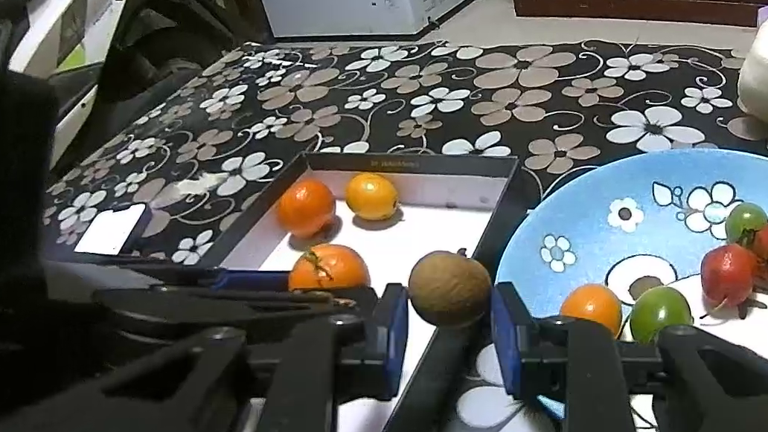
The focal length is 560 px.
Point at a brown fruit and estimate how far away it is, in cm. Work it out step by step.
Position in the image: (448, 288)
Edge pixels: (449, 252), (449, 325)
Size in pixels = 325 - 252 = 73 px
Physical size ~ 2.0 cm
Depth = focal length * physical size / size in pixels = 560 * 2.0 / 73 = 15.3 cm
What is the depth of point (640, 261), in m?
0.29
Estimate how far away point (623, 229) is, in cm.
31.2
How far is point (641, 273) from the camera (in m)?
0.28
